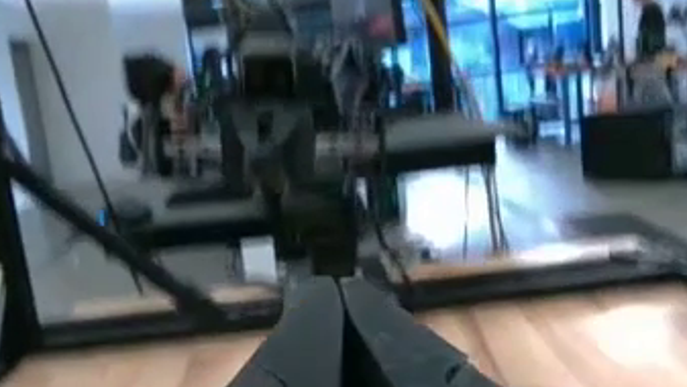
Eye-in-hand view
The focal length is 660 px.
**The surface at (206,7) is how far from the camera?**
Approximately 4.923 m

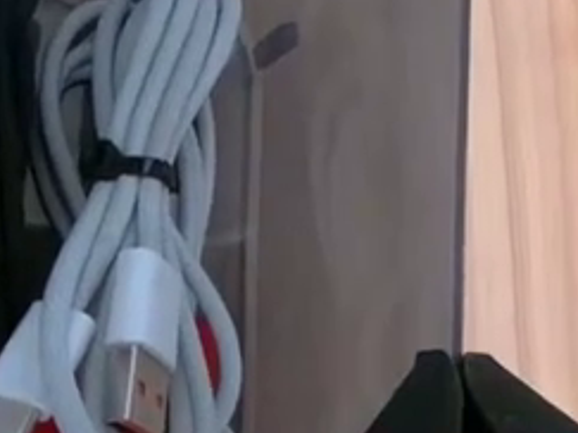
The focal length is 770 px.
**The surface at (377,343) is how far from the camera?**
Approximately 0.186 m

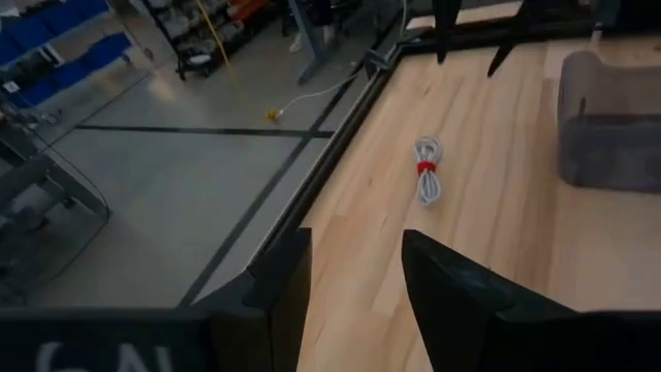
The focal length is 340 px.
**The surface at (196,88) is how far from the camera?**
Approximately 3.730 m

